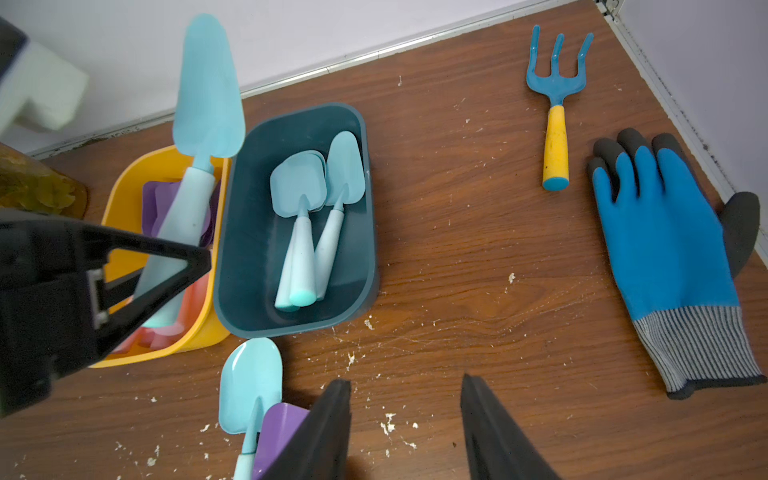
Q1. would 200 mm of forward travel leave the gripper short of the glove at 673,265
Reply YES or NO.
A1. NO

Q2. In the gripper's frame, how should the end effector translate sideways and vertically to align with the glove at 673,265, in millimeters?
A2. 258 mm to the right / 45 mm down

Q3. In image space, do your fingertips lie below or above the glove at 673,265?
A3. below

